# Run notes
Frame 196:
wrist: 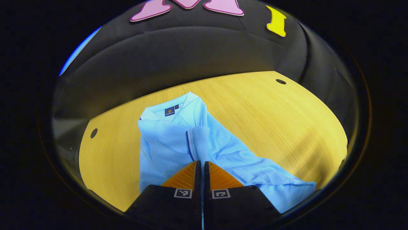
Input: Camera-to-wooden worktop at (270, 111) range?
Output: The depth is 22.2 centimetres.
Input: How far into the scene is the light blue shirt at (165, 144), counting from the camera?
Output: Its depth is about 18.1 centimetres.
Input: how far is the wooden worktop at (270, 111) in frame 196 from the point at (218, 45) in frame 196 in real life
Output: approx 29.3 centimetres
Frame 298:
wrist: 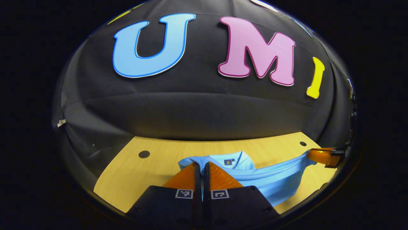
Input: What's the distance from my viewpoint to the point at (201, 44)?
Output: About 23.2 centimetres from the camera.
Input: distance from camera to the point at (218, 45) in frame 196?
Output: Estimated at 26.7 centimetres.
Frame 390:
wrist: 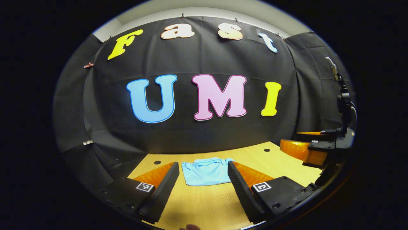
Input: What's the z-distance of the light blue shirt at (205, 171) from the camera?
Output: The camera is 51.1 centimetres from the light blue shirt at (205, 171).
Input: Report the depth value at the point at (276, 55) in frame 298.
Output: It's about 24.3 centimetres away.
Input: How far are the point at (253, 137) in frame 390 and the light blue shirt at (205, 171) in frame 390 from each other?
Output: Looks like 50.2 centimetres.
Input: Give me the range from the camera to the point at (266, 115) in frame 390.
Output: Somewhere near 69.4 centimetres.
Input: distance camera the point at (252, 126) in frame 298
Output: Estimated at 42.3 centimetres.
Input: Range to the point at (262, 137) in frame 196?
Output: Depth: 17.4 centimetres.
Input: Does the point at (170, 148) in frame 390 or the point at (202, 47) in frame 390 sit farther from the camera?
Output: The point at (170, 148) in frame 390, by depth.
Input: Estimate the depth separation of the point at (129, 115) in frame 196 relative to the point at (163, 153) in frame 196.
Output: My estimate is 10.4 centimetres.
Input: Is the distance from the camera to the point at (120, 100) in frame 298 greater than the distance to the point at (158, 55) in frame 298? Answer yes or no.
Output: Yes
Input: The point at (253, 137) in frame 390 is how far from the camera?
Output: 76.2 centimetres from the camera.
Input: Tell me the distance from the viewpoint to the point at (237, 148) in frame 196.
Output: 16.3 centimetres or so.
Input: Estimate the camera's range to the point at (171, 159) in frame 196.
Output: About 15.8 centimetres from the camera.
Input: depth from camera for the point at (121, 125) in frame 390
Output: I'd say 53.9 centimetres.
